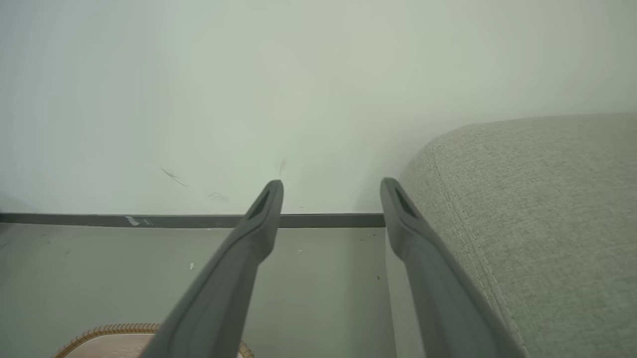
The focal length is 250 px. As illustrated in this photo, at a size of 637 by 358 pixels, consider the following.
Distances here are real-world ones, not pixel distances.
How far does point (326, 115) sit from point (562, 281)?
34.4cm

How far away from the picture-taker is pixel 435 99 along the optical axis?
372mm

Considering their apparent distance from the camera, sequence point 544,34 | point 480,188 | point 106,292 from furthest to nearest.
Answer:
point 106,292
point 544,34
point 480,188

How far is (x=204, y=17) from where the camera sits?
0.330 meters

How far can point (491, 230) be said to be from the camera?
0.161 meters

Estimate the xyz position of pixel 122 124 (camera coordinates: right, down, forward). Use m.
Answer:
(-0.375, -0.100, 0.459)

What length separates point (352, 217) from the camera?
56.4 centimetres

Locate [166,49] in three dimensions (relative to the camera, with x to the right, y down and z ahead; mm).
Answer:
(-229, -190, 363)

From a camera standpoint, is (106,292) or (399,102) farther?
(106,292)

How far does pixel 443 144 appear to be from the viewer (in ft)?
0.832

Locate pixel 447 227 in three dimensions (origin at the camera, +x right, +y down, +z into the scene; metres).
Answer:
(0.098, 0.039, 0.187)

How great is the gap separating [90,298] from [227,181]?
398 mm

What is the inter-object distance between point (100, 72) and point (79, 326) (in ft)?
1.633

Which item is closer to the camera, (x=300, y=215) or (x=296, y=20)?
(x=296, y=20)

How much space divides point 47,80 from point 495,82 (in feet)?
2.439

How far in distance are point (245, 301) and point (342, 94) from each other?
1.165ft

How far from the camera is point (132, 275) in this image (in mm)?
551

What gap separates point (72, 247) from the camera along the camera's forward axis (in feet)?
2.075

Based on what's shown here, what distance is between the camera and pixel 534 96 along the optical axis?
1.154 ft

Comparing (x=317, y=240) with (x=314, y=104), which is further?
(x=317, y=240)

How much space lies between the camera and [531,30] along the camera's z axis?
29.9cm

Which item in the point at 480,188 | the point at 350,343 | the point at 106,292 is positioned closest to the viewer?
the point at 480,188

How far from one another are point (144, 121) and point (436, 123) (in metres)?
0.517
